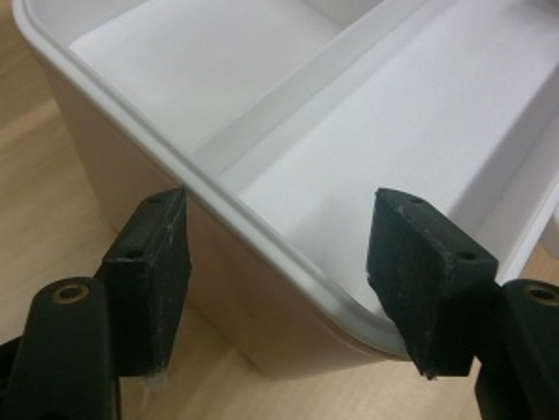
Depth-wise, which is further back, the spot at (x=238, y=225) or the spot at (x=25, y=221)?
(a) the spot at (x=25, y=221)
(b) the spot at (x=238, y=225)
=> (a)
Depth-wise, which is further back, the spot at (x=435, y=234) or the spot at (x=10, y=59)?
(a) the spot at (x=435, y=234)
(b) the spot at (x=10, y=59)
=> (b)
What's the depth of the spot at (x=25, y=162) in this frame?
(a) 11.1 centimetres
(b) 22.5 centimetres
=> (b)
Please verify whether the lens is less than 40 centimetres from the spot at (x=239, y=375).
(a) Yes
(b) No
=> (a)
What's the camera's distance to the spot at (x=194, y=347)?
(a) 20.1 centimetres
(b) 6.4 centimetres
(c) 3.6 centimetres
(d) 11.4 centimetres
=> (a)
